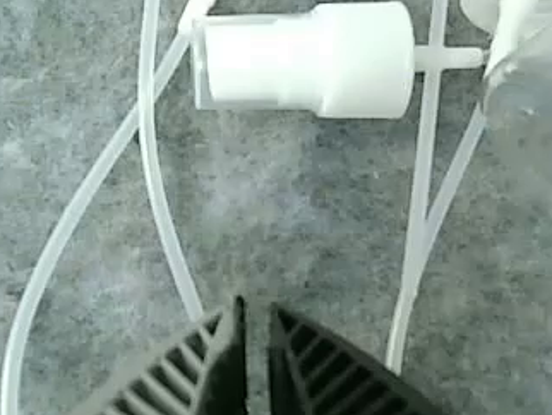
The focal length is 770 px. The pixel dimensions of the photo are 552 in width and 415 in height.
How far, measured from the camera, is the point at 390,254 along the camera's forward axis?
0.141 meters

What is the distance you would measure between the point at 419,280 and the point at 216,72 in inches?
2.04

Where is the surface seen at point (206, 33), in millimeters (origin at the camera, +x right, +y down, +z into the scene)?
(-12, -31, 140)

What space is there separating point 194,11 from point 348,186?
0.147ft

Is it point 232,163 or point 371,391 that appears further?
point 232,163

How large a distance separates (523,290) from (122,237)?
0.246 feet

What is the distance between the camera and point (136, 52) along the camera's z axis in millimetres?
157

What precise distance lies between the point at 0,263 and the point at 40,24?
4.9 cm

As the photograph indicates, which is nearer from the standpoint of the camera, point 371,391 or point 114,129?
point 371,391

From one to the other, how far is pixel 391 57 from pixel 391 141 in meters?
0.018

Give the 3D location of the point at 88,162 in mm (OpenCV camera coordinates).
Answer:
(-36, -9, 152)

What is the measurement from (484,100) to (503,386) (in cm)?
5.2

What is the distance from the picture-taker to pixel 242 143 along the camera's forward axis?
149 millimetres

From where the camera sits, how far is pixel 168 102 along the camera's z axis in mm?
153

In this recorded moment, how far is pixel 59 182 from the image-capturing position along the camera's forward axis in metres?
0.152

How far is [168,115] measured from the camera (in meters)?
0.153

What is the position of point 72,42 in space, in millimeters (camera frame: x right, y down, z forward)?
(-40, -33, 160)

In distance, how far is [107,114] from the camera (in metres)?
0.154

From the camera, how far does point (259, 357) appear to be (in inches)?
5.51

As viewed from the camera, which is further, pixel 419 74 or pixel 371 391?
pixel 419 74

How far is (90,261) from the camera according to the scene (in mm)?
147
